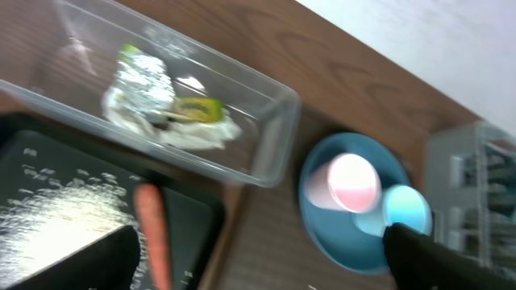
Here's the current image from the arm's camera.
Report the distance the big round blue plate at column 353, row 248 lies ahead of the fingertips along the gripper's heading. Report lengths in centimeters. The big round blue plate at column 353, row 248: 22.2 cm.
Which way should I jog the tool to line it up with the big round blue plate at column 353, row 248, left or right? Should be right.
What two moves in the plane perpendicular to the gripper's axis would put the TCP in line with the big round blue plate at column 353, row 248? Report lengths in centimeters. Shift 14.5 cm right and 24.9 cm down.
